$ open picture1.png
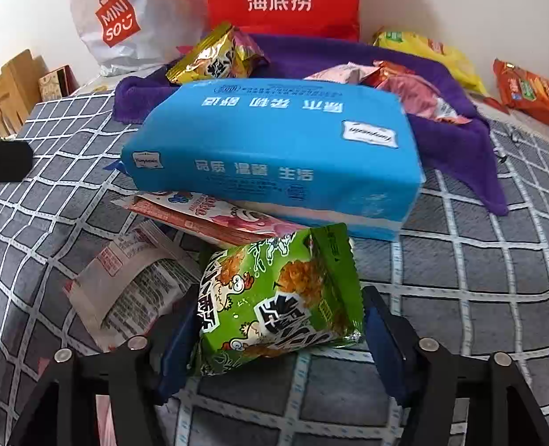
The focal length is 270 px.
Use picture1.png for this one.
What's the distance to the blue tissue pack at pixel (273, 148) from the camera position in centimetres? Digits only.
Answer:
11.6
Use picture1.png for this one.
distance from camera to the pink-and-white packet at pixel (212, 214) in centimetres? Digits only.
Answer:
13.0
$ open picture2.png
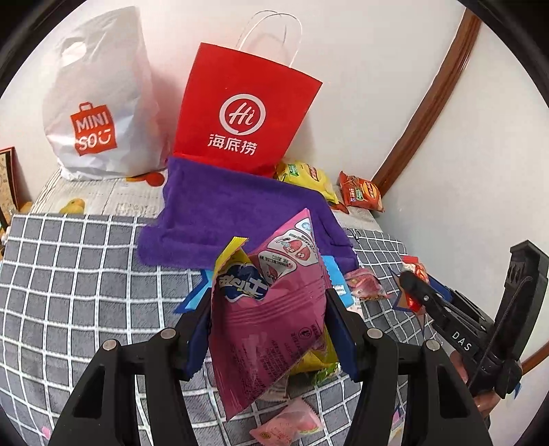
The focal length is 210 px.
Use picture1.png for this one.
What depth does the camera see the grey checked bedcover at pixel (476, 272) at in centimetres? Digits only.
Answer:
12.8
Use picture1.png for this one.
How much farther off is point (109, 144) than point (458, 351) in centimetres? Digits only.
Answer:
12.7
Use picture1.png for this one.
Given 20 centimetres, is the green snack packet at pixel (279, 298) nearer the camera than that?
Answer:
yes
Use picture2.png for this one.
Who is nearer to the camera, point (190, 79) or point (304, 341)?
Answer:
point (304, 341)
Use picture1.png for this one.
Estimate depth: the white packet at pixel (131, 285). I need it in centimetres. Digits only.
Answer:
11.9
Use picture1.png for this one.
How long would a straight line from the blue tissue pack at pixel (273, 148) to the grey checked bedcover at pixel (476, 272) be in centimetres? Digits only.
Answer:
13.7
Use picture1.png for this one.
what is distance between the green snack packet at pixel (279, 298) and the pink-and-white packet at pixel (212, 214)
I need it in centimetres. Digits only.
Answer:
6.5
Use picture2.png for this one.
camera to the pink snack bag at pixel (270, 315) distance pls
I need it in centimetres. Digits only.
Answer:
8.9
